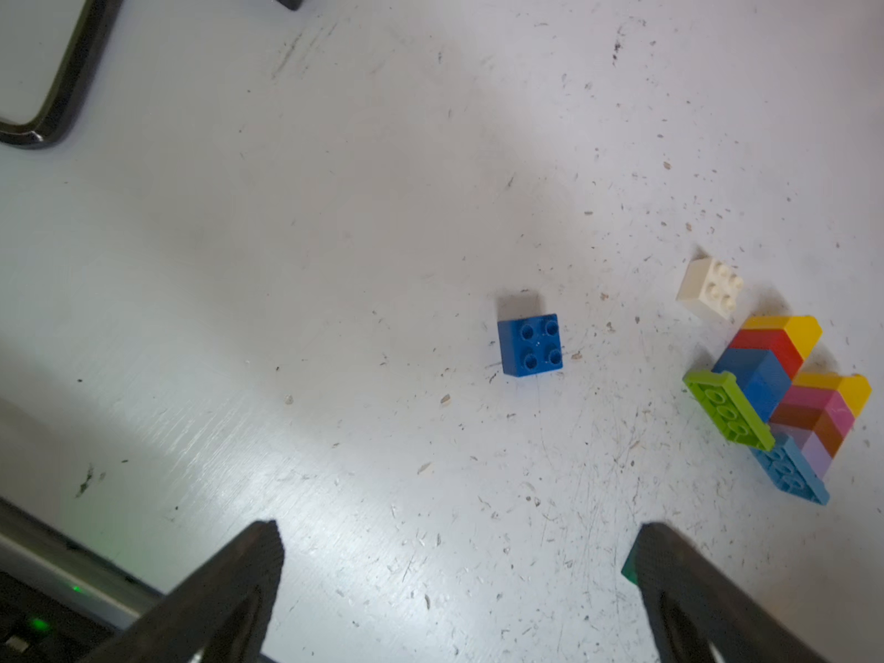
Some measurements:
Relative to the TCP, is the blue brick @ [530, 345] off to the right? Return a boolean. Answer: true
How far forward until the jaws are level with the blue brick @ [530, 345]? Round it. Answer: Approximately 5 in.
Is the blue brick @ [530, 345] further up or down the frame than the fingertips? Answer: Up.
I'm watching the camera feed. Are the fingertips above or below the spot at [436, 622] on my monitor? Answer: Above.
